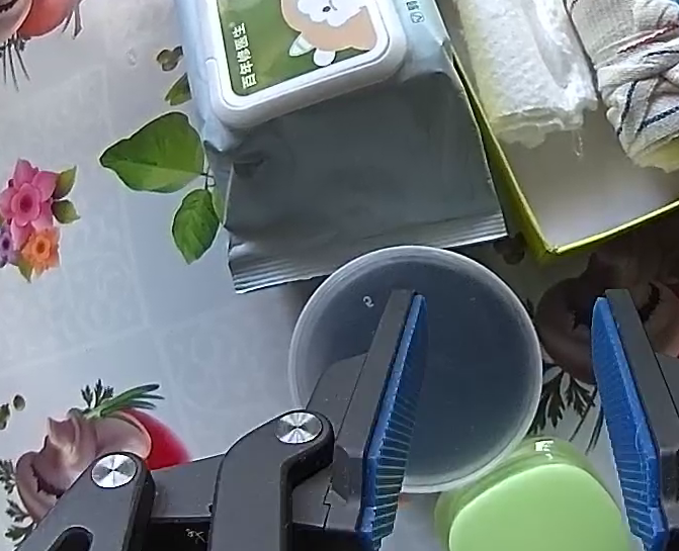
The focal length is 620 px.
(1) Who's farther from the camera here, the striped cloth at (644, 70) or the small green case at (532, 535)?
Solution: The striped cloth, it's more distant.
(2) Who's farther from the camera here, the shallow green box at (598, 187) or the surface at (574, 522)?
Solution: The shallow green box at (598, 187), it's more distant.
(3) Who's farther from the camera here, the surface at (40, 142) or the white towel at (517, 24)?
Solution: The surface at (40, 142), it's more distant.
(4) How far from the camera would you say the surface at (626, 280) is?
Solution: Estimated at 21.8 cm.
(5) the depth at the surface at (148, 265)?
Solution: Around 25.6 cm.
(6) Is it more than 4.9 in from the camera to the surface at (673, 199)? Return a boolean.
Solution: true
